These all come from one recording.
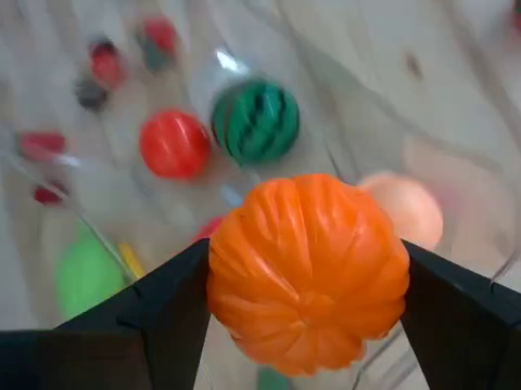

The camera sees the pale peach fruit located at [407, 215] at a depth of 20 centimetres.
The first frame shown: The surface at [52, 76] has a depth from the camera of 36 centimetres.
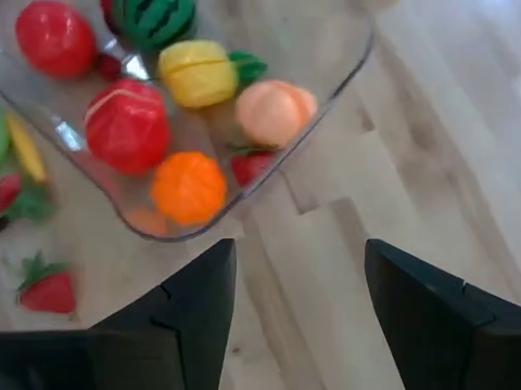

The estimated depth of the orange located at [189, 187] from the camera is 24 centimetres.
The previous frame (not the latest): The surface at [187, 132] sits 26 centimetres from the camera.
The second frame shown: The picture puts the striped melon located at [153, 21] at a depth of 26 centimetres.
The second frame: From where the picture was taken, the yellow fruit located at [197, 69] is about 25 centimetres away.
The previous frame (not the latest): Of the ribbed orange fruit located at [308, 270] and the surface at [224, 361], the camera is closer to the ribbed orange fruit located at [308, 270].
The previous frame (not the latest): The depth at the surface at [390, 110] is 26 centimetres.
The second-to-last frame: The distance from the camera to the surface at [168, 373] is 7 centimetres.
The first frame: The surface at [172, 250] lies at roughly 29 centimetres from the camera.
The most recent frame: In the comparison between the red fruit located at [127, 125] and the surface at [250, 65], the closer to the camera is the red fruit located at [127, 125].
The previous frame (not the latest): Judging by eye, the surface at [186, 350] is 8 centimetres from the camera.
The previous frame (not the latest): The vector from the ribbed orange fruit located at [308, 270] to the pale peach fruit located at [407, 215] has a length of 15 centimetres.
